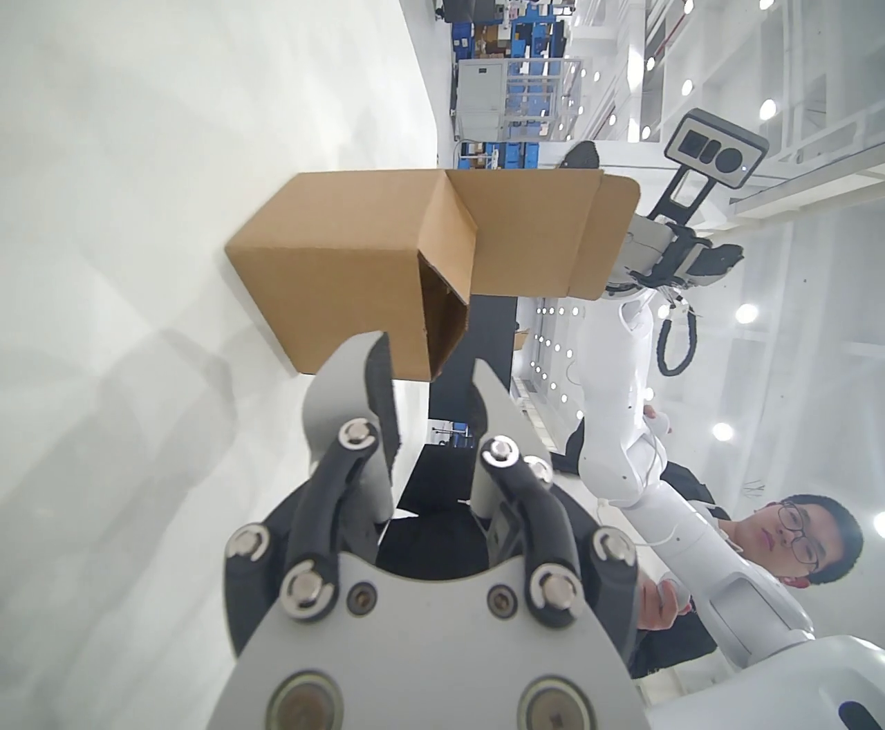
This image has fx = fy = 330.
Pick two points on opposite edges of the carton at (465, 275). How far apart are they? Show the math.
Actual span: about 19.5 cm
Endpoints: (239, 275), (608, 275)
Span in pixels = 608 - 239 = 369 px
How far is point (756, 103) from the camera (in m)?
3.314
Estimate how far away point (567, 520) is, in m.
0.072
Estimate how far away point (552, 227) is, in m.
0.179
